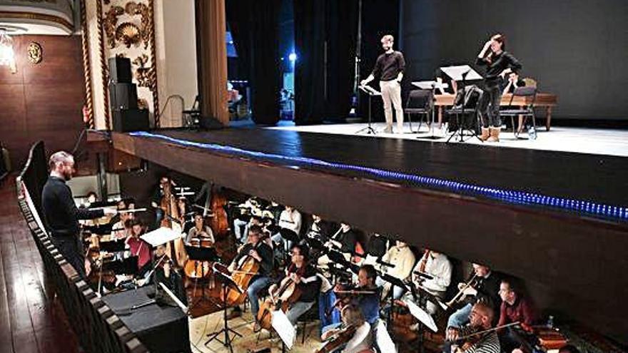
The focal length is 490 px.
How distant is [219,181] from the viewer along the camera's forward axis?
176 inches

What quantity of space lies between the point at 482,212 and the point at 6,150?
9.48 meters

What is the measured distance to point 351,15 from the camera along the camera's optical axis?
1262cm

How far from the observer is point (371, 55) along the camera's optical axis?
12898mm

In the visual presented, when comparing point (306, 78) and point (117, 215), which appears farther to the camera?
point (306, 78)

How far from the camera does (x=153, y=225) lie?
905cm

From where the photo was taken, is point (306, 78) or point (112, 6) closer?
point (112, 6)

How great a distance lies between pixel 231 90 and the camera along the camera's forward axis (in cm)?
1248

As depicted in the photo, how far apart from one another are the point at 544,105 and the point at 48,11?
8.26 m

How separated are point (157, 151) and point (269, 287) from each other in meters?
2.15

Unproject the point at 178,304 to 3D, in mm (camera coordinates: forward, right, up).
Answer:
(4559, -1253, -1177)

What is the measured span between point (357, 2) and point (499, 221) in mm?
11528

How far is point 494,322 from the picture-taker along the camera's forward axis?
4.02m

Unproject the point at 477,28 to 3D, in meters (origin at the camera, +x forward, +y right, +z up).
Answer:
(10.88, 3.60, 3.26)

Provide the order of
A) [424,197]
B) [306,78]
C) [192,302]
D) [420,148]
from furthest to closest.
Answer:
1. [306,78]
2. [192,302]
3. [420,148]
4. [424,197]

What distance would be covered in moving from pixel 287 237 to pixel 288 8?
356 inches

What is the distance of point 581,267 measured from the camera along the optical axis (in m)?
1.89

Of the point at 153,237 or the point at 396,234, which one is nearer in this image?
the point at 396,234

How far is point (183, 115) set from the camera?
8.84m

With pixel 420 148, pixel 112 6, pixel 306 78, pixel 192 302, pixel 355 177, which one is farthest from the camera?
pixel 306 78

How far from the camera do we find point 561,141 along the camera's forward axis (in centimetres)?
623

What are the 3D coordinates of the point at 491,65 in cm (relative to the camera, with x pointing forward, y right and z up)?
(606, 217, 136)

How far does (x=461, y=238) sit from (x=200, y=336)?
14.6 ft
